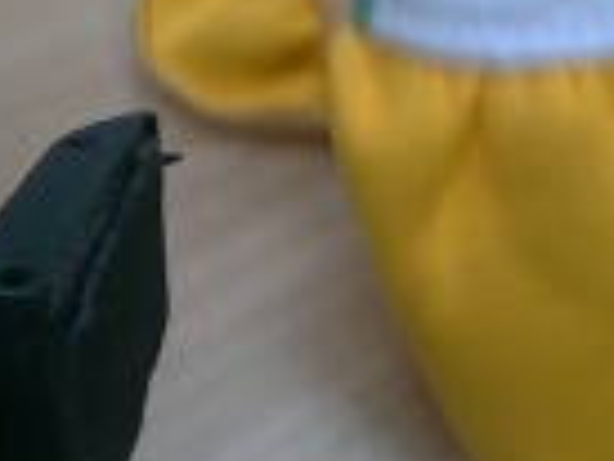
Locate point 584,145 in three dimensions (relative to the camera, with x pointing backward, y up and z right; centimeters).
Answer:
(-13.2, 1.2, 3.8)

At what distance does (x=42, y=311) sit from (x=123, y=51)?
0.468ft

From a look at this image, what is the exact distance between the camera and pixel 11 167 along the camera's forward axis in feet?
0.612

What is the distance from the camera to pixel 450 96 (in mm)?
136

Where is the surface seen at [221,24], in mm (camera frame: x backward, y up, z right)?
(-190, 41, -17)

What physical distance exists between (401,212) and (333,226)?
0.047 metres

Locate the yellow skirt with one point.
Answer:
[535,243]

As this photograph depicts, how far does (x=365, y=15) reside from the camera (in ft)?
0.458

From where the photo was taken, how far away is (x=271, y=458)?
0.527 ft

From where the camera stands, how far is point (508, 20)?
5.28 inches

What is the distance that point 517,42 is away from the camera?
13.4cm

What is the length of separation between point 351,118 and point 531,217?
29 mm

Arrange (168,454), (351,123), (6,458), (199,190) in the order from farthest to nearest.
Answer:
1. (199,190)
2. (168,454)
3. (351,123)
4. (6,458)

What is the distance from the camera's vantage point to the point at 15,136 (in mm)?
190

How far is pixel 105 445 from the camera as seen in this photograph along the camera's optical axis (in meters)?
0.082

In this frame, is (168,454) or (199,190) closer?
(168,454)

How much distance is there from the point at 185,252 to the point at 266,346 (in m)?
0.024

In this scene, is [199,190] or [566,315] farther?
[199,190]
